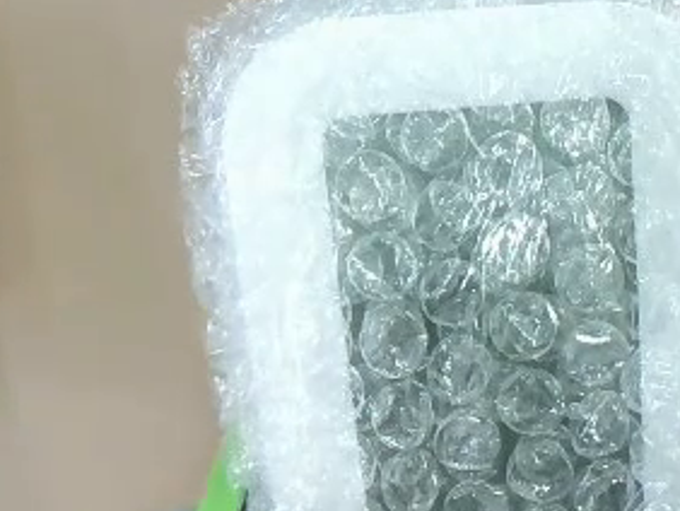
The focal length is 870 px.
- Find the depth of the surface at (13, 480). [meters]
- 0.626 meters.
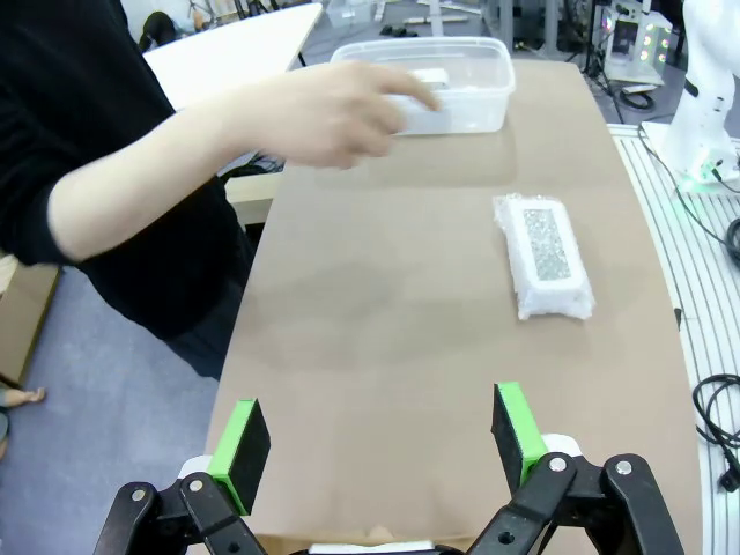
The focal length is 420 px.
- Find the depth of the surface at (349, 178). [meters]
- 0.674 meters.
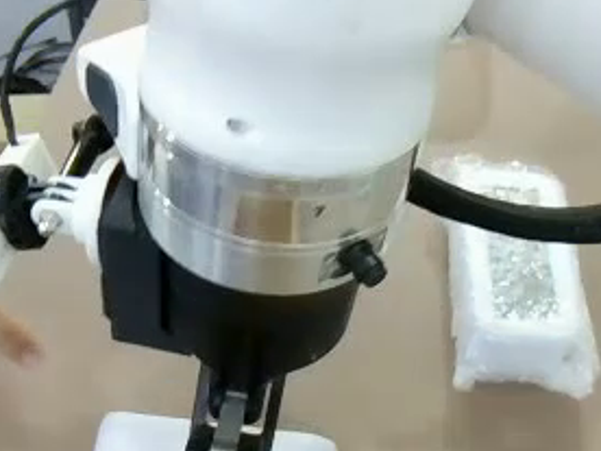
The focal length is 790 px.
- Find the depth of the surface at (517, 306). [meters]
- 0.475 meters.
